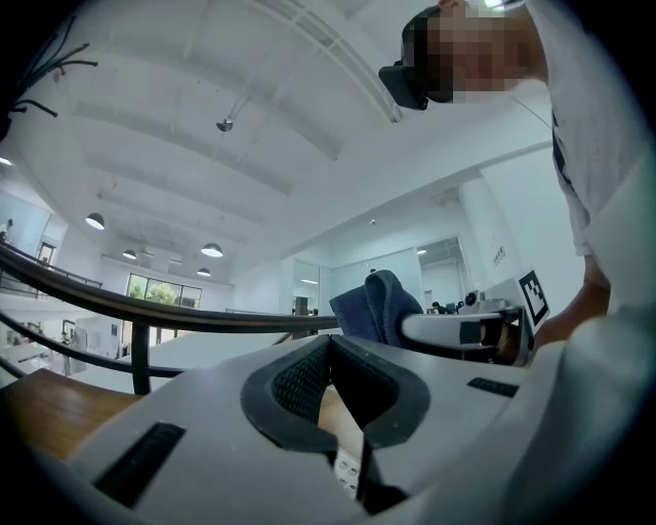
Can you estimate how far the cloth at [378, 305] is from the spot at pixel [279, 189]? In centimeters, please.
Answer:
about 430.2 cm
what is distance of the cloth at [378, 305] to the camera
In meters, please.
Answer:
about 0.144 m
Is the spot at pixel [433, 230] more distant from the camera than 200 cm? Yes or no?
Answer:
yes
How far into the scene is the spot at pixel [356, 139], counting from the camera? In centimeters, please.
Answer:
about 264.5 cm
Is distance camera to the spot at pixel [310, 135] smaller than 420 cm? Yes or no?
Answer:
yes
